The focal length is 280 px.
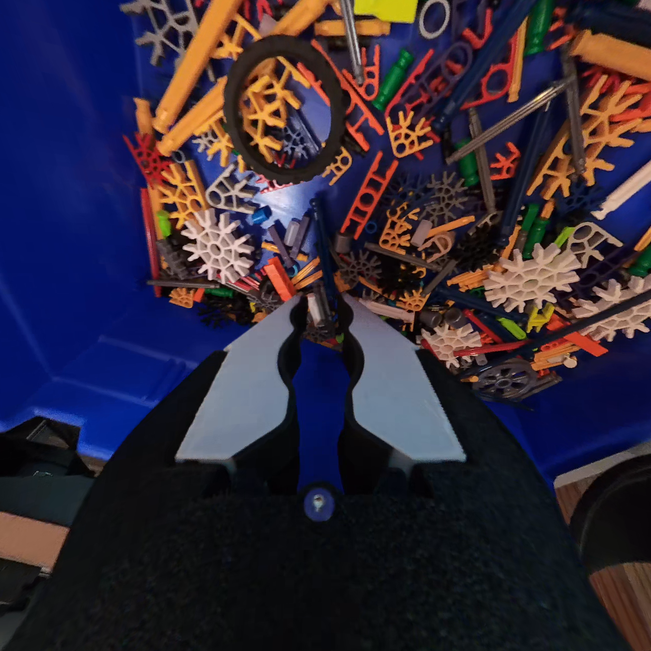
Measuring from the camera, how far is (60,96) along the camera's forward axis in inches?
3.56

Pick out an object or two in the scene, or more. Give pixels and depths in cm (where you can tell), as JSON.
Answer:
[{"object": "black rubber tyre ring", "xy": [285, 109]}, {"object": "white snowflake-shaped connector", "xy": [217, 245], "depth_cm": 15.0}, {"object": "deep blue plastic bin", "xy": [64, 245], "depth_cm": 11.1}, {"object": "dark blue rod", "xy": [324, 252], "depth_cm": 14.3}]

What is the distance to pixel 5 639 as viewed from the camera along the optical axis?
3046 millimetres

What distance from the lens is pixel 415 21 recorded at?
92 mm

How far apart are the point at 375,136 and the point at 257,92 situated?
1.88 inches

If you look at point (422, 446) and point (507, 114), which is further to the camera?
point (507, 114)

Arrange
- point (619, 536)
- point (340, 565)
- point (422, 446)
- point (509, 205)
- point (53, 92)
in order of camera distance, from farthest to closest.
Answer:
point (619, 536)
point (509, 205)
point (53, 92)
point (422, 446)
point (340, 565)

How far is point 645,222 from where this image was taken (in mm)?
121

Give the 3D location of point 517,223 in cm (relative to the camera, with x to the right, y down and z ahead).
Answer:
(8.7, -4.6, 12.7)

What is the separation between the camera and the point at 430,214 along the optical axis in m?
0.130

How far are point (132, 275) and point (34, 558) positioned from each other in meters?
0.323

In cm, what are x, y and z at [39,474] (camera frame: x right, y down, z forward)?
(-46.7, 24.4, 45.1)

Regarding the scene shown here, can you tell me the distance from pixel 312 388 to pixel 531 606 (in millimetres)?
134

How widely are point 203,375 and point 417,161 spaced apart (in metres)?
0.119

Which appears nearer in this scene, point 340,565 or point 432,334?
point 340,565

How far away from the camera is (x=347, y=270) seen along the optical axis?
152mm

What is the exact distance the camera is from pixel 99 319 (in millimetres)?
143

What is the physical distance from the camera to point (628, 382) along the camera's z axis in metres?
0.146
